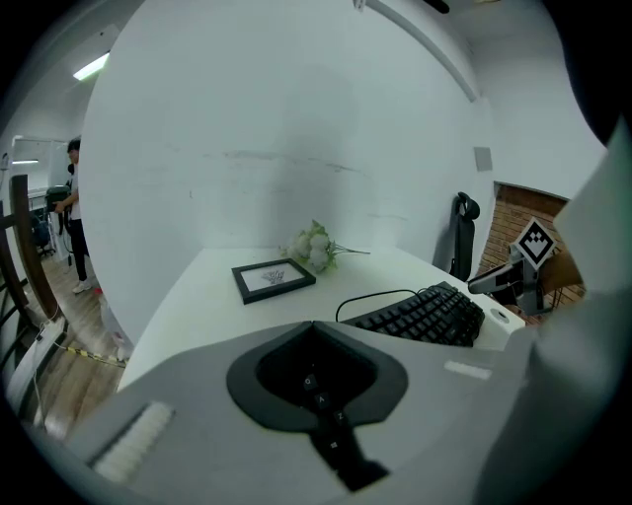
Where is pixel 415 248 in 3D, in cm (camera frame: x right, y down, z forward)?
(57.1, -1.4, 74.9)

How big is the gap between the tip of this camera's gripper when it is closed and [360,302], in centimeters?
19.5

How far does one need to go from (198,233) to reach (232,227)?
11.0cm

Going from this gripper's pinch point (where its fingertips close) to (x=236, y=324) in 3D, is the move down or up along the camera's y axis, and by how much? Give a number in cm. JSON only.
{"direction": "down", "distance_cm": 5.7}

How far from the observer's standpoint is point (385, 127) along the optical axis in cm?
46.2

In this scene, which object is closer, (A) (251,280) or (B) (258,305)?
(B) (258,305)

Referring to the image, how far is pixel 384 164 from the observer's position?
51.7 centimetres

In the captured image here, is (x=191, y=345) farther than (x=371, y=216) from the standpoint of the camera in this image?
No

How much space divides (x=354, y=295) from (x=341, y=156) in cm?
44.4

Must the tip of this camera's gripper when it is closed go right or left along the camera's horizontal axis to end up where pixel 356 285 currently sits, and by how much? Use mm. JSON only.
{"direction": "right", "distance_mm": 91}

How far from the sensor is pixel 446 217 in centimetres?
79.5

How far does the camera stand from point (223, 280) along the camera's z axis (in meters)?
0.287

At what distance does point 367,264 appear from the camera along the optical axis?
44.5cm

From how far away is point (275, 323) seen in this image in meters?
0.210

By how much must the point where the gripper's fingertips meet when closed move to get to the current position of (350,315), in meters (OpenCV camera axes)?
(0.055, 0.060, 0.134)

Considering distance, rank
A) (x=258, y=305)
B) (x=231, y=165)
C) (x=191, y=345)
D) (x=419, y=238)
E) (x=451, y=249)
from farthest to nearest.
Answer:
(x=451, y=249) > (x=419, y=238) > (x=231, y=165) > (x=258, y=305) > (x=191, y=345)

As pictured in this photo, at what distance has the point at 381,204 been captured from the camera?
0.574 meters

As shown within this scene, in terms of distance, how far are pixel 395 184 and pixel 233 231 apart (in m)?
0.656

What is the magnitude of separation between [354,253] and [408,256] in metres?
0.258

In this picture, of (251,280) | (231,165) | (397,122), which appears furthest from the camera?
(397,122)

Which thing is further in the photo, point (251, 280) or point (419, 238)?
point (419, 238)

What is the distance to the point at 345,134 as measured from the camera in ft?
1.409

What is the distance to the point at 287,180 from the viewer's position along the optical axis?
0.430 meters

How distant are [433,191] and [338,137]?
2.077ft

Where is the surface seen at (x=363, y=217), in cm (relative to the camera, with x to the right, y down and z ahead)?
(19.6, -13.1, 56.3)

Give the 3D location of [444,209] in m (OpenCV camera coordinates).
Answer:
(0.844, -0.265, 0.764)

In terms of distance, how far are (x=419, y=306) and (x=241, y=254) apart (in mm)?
441
